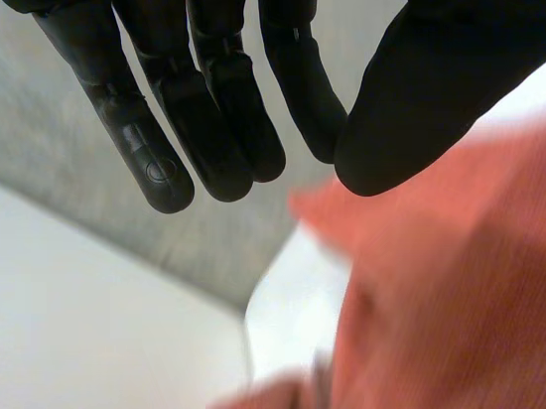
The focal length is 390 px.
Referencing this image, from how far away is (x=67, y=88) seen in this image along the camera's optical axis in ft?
1.590

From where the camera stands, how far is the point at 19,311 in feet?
1.087

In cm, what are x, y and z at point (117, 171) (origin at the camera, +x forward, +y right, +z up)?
(51.9, -20.8, 4.4)

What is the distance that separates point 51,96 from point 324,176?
374 mm

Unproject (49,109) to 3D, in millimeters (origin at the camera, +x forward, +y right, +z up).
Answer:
(487, -283, 120)

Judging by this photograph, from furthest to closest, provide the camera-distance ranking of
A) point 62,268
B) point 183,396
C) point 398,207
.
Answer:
point 62,268
point 183,396
point 398,207

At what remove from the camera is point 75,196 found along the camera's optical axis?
518mm

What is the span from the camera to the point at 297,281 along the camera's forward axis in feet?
1.535

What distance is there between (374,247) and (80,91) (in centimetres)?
41.3

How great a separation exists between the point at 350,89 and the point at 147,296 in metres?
0.382

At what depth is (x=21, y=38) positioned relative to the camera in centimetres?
46.3

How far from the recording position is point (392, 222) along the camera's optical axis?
289 mm

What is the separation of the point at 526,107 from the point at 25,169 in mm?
549

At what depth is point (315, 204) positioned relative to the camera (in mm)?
396

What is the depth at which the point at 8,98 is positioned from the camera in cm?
47.6

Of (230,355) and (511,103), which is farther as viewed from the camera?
(230,355)

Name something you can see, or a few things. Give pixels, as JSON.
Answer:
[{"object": "cloth", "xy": [469, 292]}]

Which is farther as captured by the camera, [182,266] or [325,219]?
[182,266]
